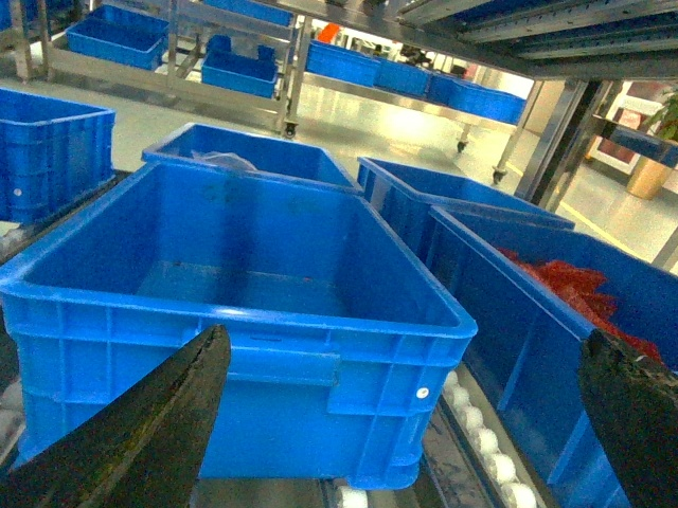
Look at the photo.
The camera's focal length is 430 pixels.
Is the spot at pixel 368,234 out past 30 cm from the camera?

Yep

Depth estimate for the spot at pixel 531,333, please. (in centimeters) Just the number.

46.2

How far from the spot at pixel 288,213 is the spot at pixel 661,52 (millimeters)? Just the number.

651

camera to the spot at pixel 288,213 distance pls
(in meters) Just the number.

0.677

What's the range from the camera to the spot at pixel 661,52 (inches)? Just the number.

26.7

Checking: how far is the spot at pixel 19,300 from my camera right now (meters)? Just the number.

0.241

